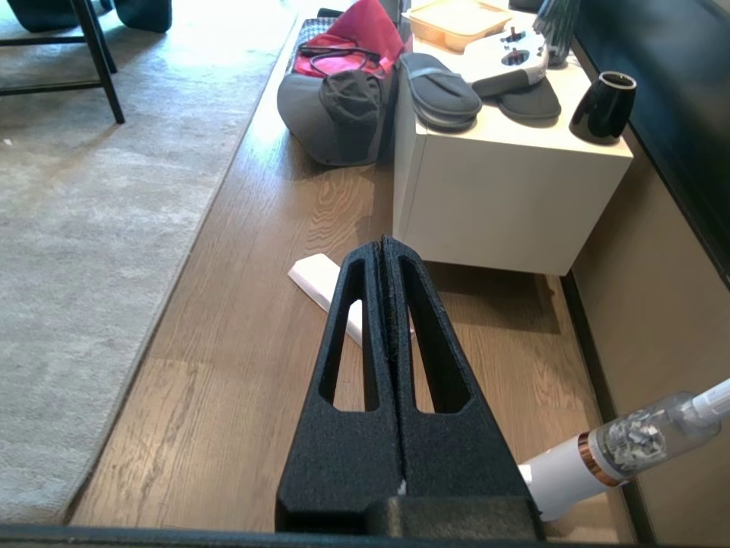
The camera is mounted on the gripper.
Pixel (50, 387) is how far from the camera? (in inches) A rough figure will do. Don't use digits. thirty-four inches
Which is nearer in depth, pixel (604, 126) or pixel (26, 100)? pixel (604, 126)
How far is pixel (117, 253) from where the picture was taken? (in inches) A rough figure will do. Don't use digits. forty-three inches
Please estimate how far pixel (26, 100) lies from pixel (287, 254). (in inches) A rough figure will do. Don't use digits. forty-three inches
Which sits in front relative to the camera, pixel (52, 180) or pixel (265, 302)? pixel (265, 302)
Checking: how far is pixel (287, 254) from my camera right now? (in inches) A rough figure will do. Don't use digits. forty-six inches
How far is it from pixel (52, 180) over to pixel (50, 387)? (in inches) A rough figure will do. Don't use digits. twenty-six inches
